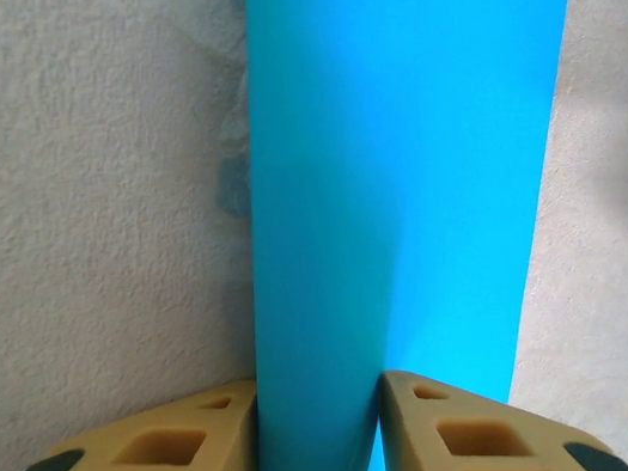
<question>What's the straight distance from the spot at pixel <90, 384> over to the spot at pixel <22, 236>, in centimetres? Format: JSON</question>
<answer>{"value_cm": 2.6}</answer>
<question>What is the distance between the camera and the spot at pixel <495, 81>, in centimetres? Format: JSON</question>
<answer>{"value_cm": 9.8}</answer>
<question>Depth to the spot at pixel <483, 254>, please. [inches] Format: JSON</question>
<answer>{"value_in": 4.5}</answer>
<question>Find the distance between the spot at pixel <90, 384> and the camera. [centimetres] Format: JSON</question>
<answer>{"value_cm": 7.3}</answer>
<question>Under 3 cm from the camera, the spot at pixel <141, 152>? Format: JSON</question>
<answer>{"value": false}</answer>
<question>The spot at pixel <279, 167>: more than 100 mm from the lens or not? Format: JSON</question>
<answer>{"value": false}</answer>
